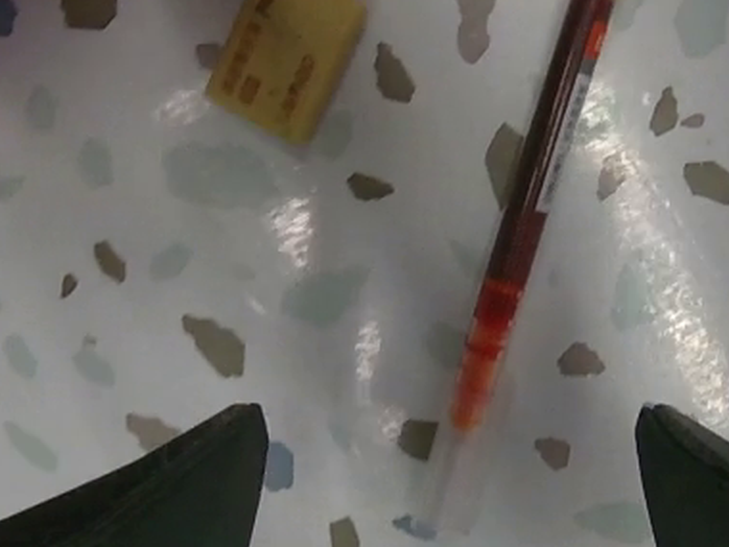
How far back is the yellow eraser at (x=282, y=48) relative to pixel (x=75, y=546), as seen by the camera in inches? 3.1
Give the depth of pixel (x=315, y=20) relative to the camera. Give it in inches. 6.3
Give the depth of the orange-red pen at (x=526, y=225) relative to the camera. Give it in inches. 6.5
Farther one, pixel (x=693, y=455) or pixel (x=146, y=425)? pixel (x=146, y=425)
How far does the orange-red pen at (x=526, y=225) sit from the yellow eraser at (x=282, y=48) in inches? 2.5
